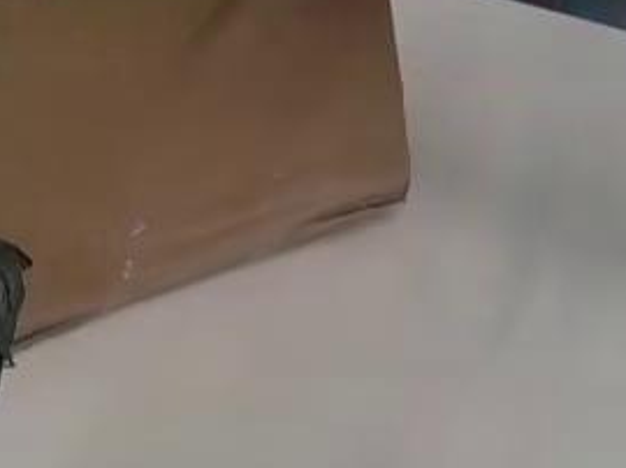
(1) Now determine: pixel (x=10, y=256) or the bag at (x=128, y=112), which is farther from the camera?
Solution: bag at (x=128, y=112)
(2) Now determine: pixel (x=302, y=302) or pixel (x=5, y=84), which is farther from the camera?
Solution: pixel (x=302, y=302)
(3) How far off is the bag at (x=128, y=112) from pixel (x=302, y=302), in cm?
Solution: 10
